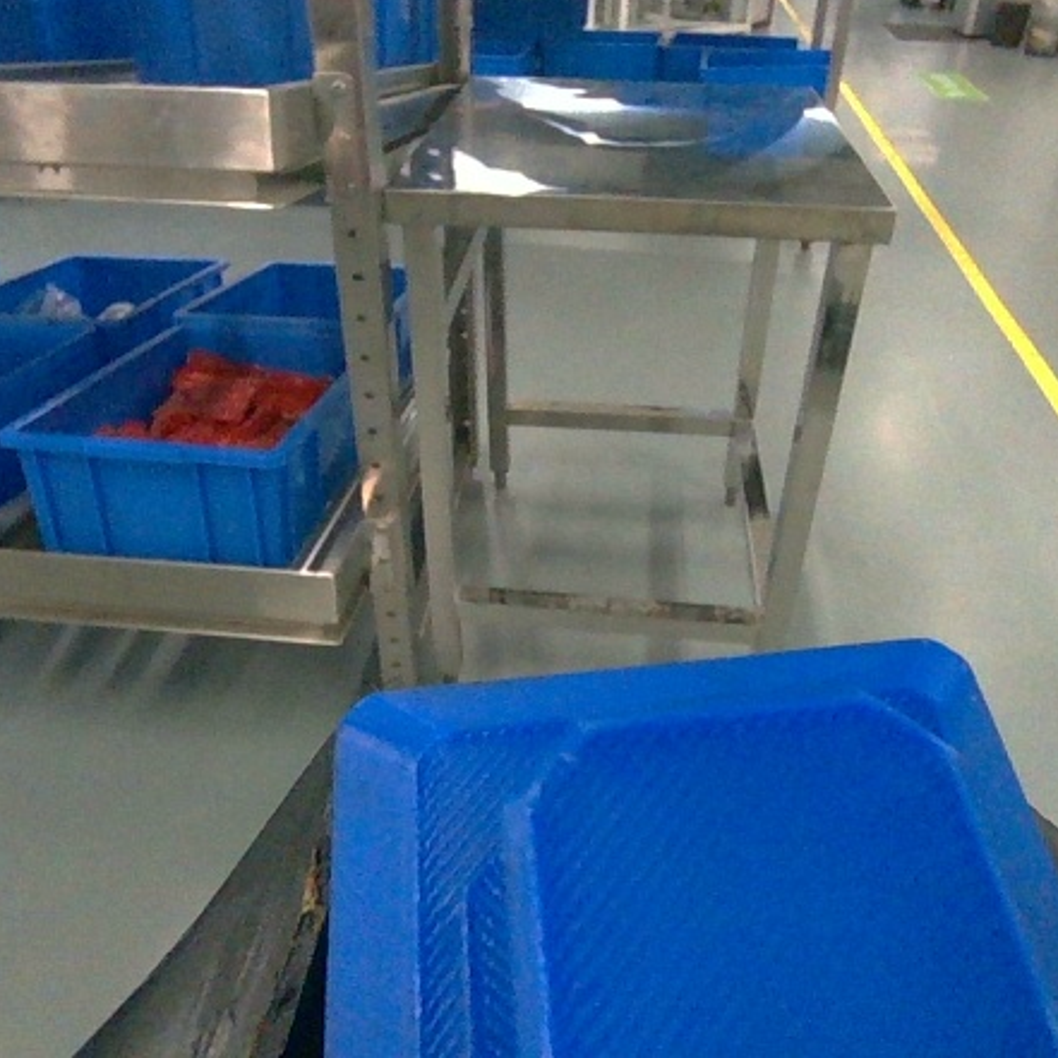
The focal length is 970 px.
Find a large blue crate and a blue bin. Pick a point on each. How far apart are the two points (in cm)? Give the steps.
Large blue crate: at (780, 852), depth ≈ 6.4 cm
Blue bin: at (113, 495), depth ≈ 115.7 cm
Offset in the image plane ≈ 52.6 cm
Depth offset = 115.7 - 6.4 = 109.3 cm
Distance = sqrt(offset in the image plane^2 + depth offset^2) = sqrt(52.6^2 + 109.3^2) = 121.3 cm
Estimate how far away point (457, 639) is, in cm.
144.5
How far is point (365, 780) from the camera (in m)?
0.07
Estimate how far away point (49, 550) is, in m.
1.20
